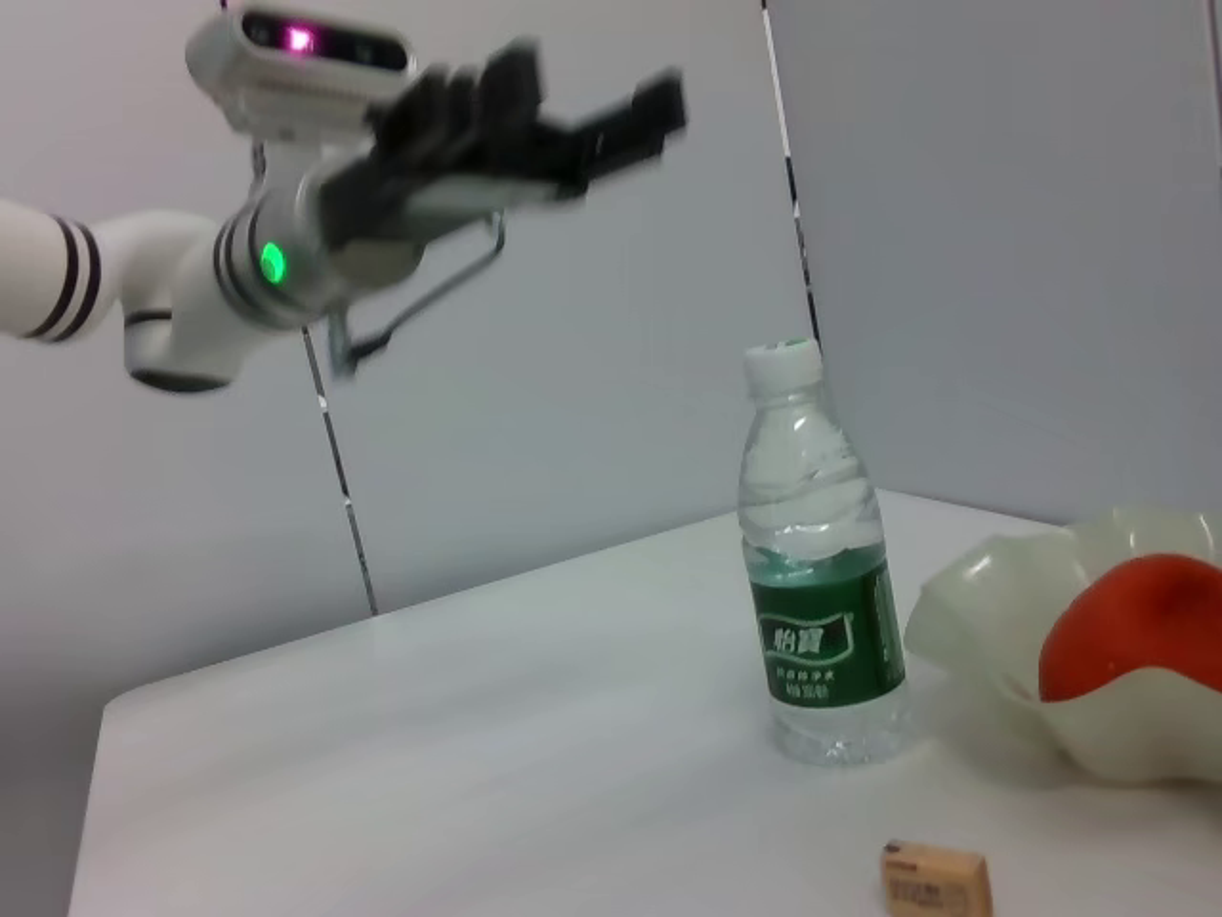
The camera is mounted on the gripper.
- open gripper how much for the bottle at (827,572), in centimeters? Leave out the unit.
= 5.9
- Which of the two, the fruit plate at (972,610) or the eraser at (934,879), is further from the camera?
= fruit plate
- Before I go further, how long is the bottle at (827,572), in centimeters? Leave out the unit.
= 17.9
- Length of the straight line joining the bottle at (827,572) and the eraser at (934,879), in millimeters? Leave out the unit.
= 138
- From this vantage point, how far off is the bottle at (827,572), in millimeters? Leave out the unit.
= 475
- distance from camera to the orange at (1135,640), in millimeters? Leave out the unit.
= 433
